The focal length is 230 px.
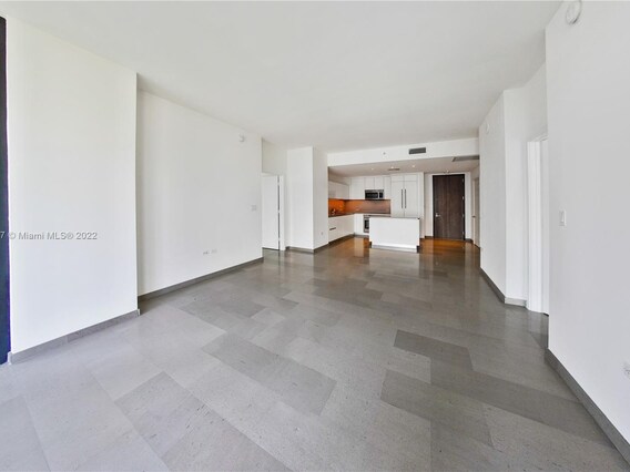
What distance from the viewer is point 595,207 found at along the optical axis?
1.49 meters

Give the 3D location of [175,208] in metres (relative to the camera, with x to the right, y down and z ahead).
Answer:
(-2.18, -0.42, 3.59)

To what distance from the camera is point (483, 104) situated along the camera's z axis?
11.9 feet

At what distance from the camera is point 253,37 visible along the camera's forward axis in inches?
84.6

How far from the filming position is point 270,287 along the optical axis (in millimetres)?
3794

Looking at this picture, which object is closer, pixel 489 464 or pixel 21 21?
pixel 489 464

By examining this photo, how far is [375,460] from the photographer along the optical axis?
3.97ft

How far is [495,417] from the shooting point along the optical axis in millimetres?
1475

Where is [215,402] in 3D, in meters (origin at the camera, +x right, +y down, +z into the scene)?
(-0.68, 1.13, 1.57)

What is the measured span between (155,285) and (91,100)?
237cm

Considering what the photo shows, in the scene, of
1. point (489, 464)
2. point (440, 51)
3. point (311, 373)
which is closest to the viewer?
point (489, 464)

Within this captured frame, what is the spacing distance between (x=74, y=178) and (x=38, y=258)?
81cm

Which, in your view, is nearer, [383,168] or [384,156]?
[384,156]

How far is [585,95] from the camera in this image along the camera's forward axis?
157cm

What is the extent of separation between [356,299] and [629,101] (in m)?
2.82

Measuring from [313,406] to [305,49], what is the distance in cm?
309

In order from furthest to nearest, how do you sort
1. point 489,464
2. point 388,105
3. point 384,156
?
point 384,156, point 388,105, point 489,464

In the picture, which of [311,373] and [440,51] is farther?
[440,51]

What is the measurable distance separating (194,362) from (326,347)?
45.6 inches

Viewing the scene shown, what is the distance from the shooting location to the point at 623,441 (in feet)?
4.13

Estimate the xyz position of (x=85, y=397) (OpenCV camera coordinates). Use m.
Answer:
(-1.62, 1.14, 1.61)

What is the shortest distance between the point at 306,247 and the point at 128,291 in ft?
14.3

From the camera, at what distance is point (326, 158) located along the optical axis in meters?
7.14
